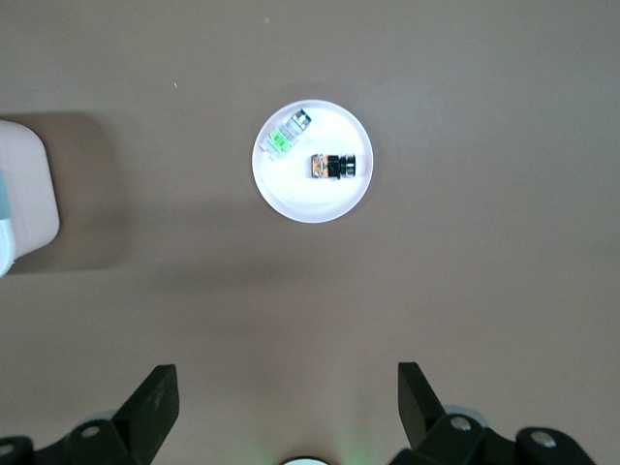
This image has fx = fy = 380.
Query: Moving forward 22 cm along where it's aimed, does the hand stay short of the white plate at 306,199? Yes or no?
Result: yes
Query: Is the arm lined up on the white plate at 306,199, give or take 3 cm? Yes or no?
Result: no
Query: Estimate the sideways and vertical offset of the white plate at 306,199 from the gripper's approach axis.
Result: 0.6 cm to the right, then 6.4 cm up
